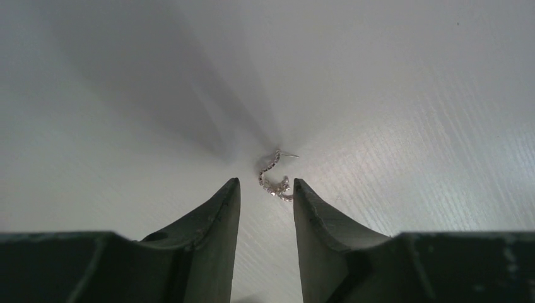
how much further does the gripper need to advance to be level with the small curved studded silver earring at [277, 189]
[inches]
0.3 in

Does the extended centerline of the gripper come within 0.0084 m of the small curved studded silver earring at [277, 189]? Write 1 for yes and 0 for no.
0

